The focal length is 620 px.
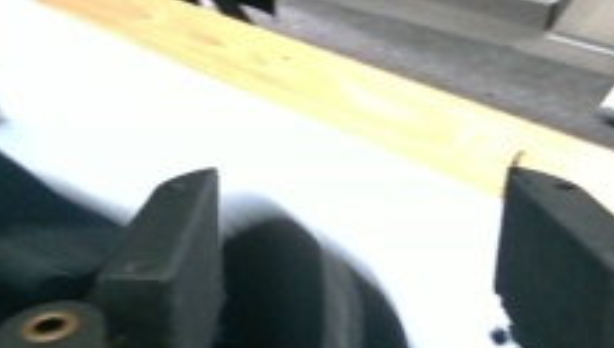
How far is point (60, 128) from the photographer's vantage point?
0.42 meters

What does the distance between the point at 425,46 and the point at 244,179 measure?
52.95 inches

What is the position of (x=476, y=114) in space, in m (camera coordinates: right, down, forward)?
(0.121, -0.042, 0.439)

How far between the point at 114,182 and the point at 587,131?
1233mm

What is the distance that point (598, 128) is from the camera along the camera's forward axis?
1363 mm

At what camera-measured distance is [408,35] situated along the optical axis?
5.498 ft

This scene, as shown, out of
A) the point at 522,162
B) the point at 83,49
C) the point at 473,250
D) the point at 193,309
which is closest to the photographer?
the point at 193,309

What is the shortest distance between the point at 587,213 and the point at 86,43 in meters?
0.48

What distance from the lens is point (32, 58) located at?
0.48 meters

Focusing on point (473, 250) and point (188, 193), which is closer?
point (188, 193)

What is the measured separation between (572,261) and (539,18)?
1717 millimetres

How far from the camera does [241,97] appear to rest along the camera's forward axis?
43.4cm

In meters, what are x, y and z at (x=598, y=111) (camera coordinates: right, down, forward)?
(0.666, -0.142, 1.405)

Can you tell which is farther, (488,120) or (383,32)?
(383,32)

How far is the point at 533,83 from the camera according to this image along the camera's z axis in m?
1.49

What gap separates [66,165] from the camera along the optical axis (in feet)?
1.28

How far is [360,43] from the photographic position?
1.66 metres

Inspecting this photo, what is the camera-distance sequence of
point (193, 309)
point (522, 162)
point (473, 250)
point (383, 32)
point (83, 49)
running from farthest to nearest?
point (383, 32), point (83, 49), point (522, 162), point (473, 250), point (193, 309)

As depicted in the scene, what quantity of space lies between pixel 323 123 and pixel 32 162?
0.20m

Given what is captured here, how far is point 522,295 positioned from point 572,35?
172.2 centimetres

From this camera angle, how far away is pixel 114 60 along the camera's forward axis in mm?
477

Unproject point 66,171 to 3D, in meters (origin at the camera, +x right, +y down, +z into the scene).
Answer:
(-0.152, -0.002, 0.389)

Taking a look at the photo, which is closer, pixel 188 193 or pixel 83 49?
pixel 188 193
